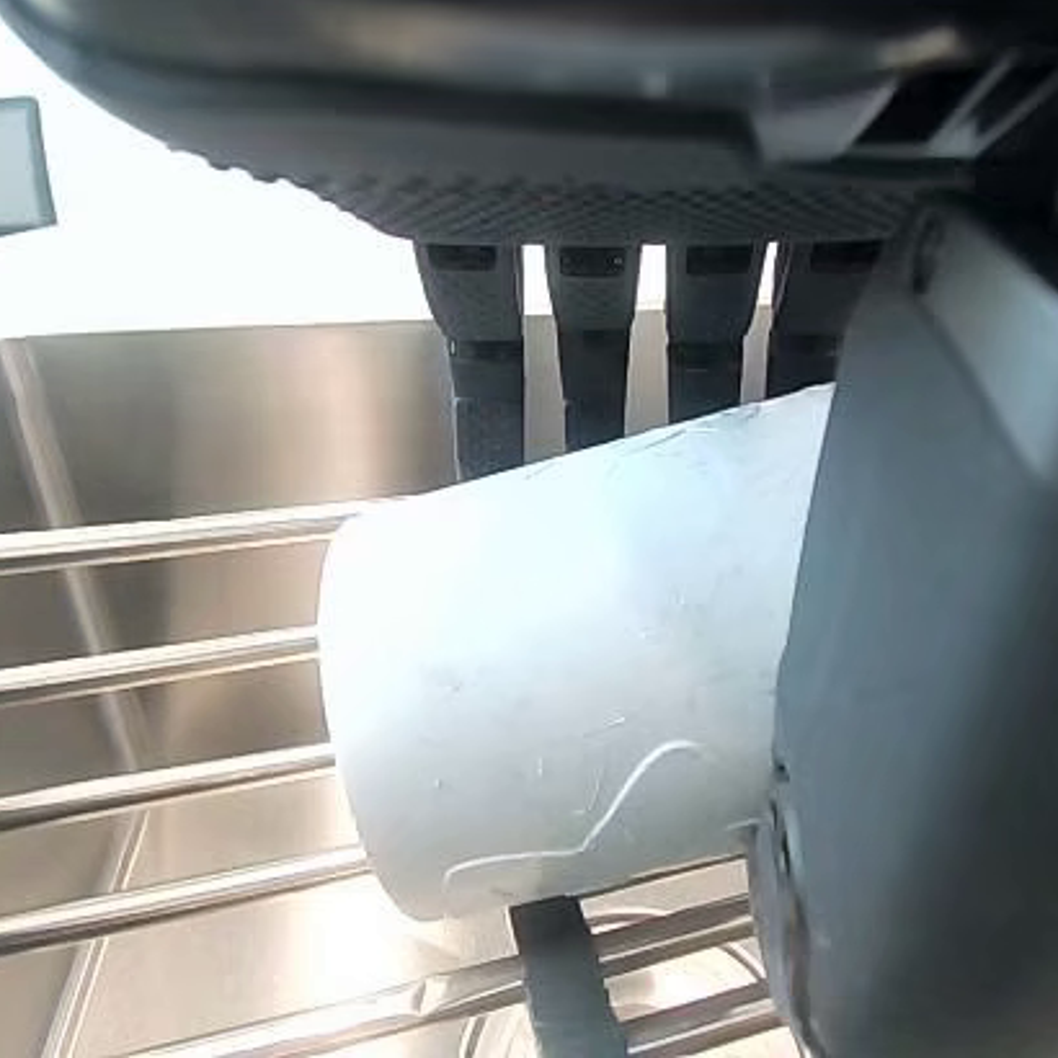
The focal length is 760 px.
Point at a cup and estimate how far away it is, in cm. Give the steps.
Location: (556, 698)
Opposite edges: (552, 460), (663, 871)
Span in pixels = sqrt((663 - 552)^2 + (871 - 460)^2) = 426 px
Physical span: about 5.1 cm
Depth = focal length * physical span / span in pixels = 760 * 5.1 / 426 = 9.1 cm
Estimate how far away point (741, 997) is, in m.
0.105
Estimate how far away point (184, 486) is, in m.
0.317
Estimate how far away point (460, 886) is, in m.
0.089
